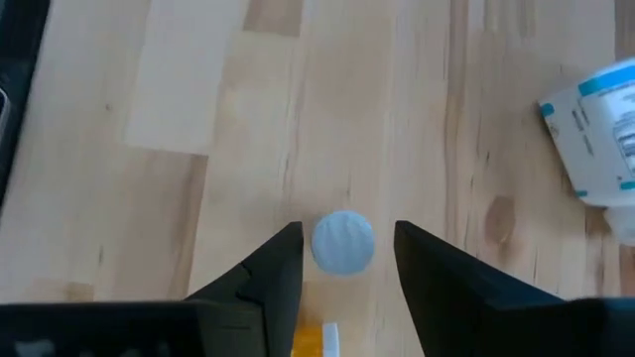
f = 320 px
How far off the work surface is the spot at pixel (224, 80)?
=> 0.0 cm
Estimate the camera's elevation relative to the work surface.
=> 16.4 cm
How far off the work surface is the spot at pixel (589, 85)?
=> 3.3 cm
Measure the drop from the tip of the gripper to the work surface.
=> 5.4 cm
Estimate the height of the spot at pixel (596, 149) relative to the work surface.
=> 2.5 cm
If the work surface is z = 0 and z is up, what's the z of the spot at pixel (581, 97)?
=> 2.8 cm
